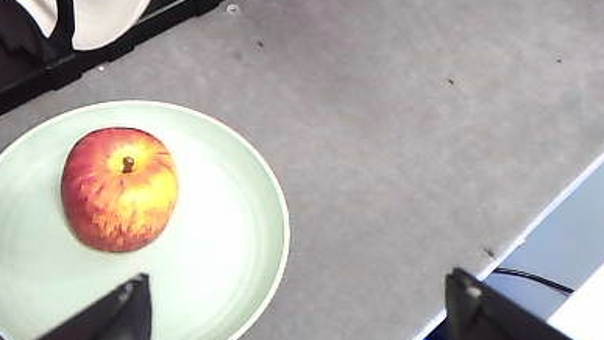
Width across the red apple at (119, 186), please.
0.070 m.

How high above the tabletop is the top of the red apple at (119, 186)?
0.072 m.

